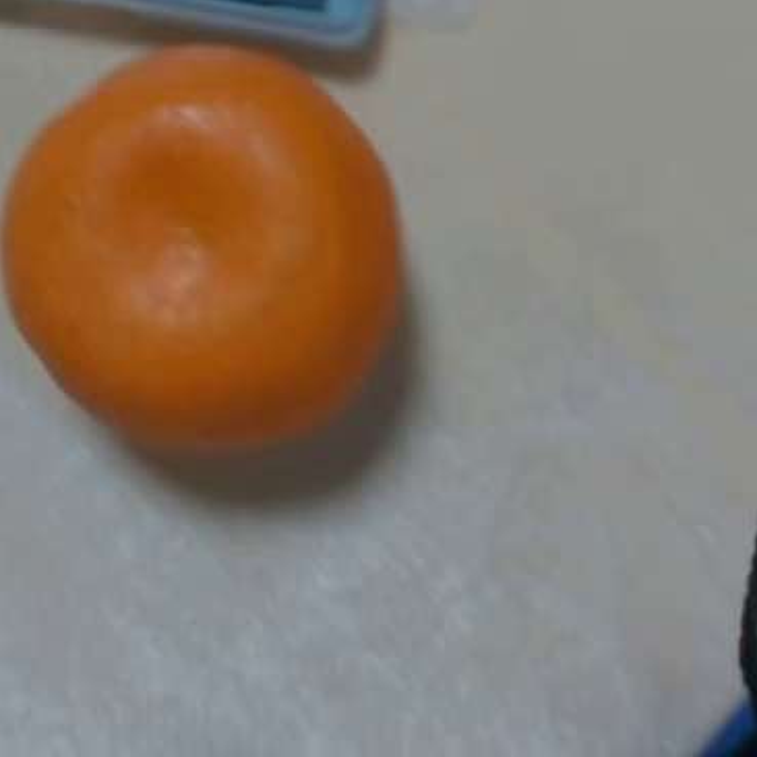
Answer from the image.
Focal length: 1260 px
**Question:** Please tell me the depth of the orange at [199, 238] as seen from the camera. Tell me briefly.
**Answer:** Roughly 21.2 centimetres.

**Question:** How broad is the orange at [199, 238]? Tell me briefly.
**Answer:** That'd be about 6.9 centimetres.

